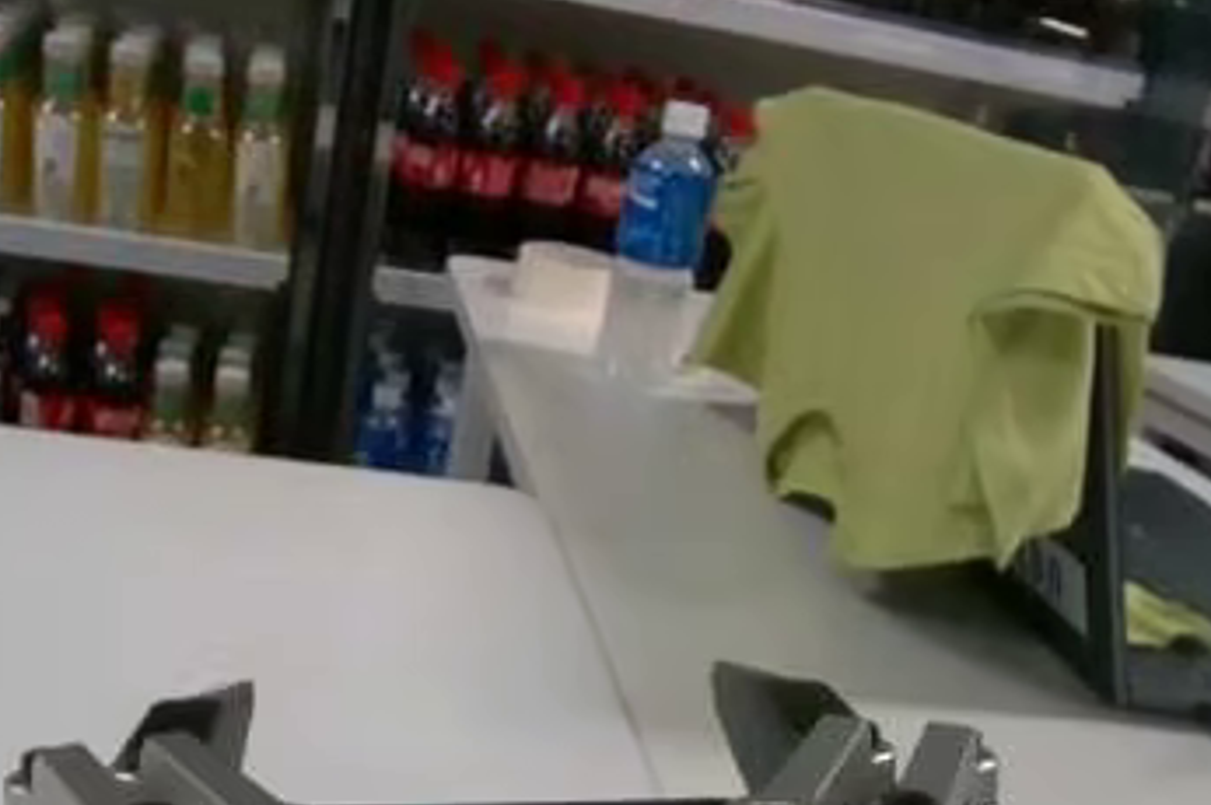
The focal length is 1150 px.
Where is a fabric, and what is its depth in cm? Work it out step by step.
Pixel: (946, 250)
Edge pixels: (876, 567), (964, 127)
Apparent span = √((964 - 876)² + (567 - 127)²) = 449 px
Physical span ≈ 20.8 cm
Distance from the camera = focal length · physical span / apparent span = 1150 · 20.8 / 449 = 53.3 cm
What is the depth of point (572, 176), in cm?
131.8
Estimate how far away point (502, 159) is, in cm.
129.9
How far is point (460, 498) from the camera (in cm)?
61.5
